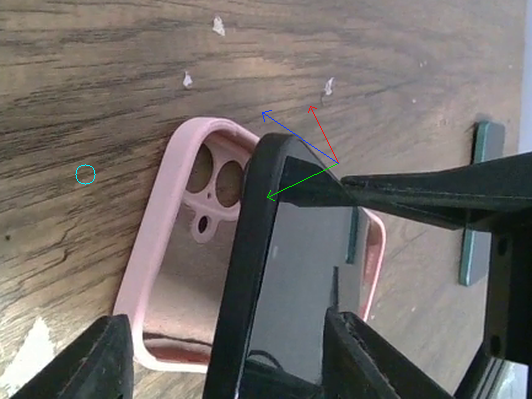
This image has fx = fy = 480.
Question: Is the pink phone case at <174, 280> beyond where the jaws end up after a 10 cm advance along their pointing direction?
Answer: No

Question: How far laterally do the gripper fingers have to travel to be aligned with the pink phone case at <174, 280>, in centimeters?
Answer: Left 1.6 cm

